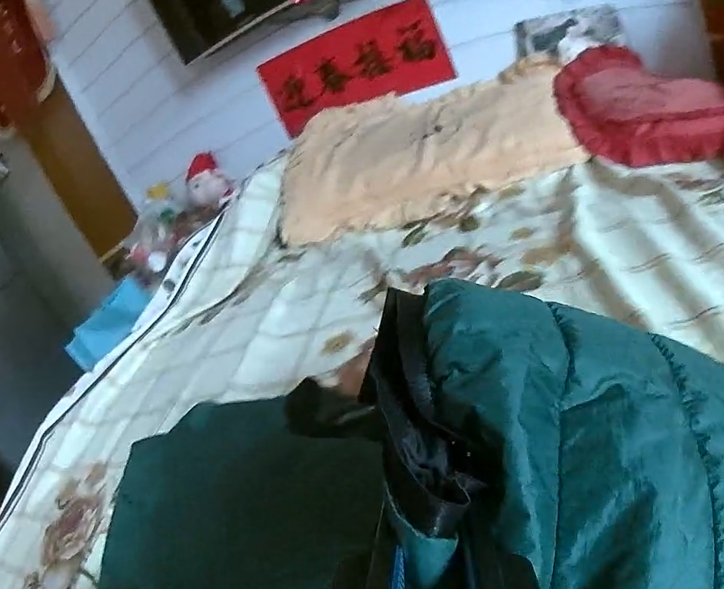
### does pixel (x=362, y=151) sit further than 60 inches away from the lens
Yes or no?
No

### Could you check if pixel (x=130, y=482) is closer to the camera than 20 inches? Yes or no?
Yes

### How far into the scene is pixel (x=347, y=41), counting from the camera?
43.7 inches

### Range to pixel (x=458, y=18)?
39.6 inches

